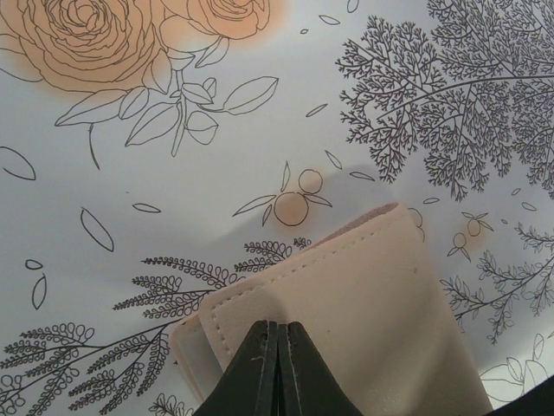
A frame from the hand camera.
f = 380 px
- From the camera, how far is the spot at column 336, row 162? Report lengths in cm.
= 12.4
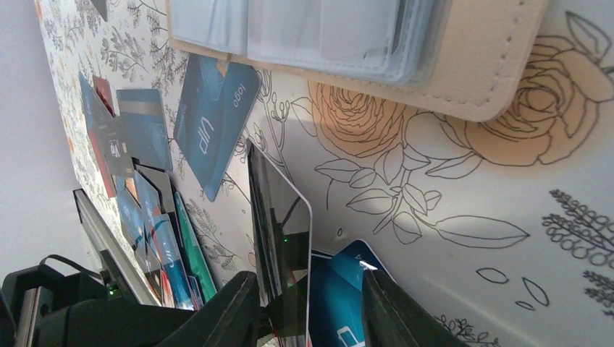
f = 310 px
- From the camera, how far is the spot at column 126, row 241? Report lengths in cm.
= 37.6
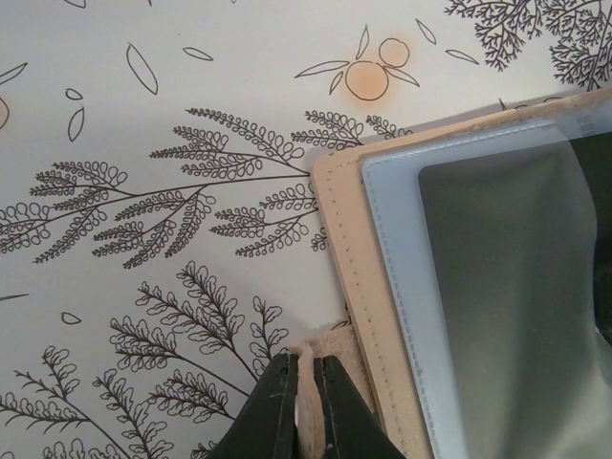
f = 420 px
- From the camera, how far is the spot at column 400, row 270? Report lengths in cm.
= 10.2
